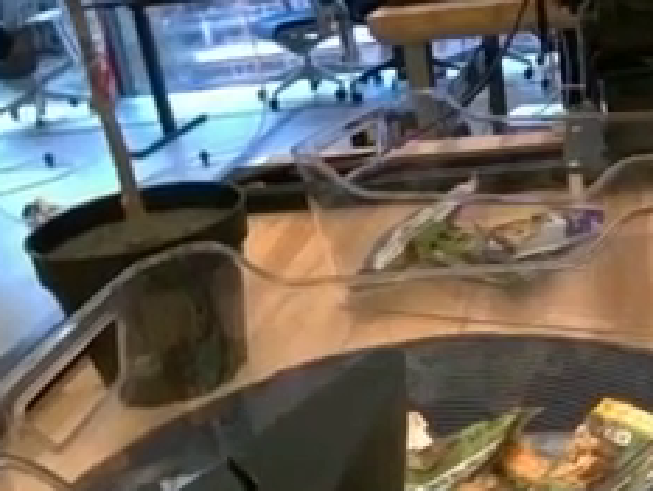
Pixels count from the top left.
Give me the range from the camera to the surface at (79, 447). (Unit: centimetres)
49.9
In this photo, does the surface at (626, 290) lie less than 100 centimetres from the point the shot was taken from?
yes
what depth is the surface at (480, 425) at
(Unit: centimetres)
37.8
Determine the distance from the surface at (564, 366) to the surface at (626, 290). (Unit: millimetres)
107
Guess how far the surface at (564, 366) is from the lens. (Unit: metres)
0.456
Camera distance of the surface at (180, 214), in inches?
21.1
